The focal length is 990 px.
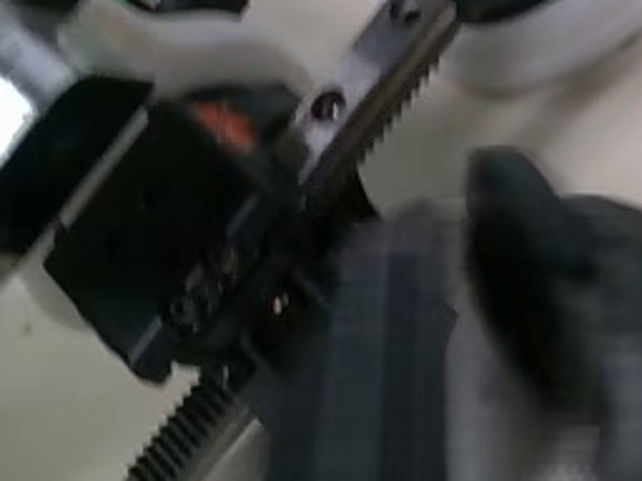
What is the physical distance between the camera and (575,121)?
20.8 centimetres

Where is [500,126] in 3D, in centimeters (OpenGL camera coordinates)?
(4.0, 2.5, -21.7)

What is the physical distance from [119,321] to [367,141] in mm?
48

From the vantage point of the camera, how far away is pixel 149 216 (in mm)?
151

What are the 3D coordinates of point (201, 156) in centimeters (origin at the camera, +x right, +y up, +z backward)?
(-1.8, 1.2, -14.8)

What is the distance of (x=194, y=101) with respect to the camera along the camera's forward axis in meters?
0.208

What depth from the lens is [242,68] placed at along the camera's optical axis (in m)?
0.218

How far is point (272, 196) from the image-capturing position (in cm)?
15.0

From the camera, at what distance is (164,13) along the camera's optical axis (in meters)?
0.252

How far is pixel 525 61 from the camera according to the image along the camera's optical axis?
209mm

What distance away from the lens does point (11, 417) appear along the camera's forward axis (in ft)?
0.849

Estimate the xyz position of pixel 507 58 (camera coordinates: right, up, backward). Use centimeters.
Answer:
(4.1, 3.9, -20.9)

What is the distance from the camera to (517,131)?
214 mm
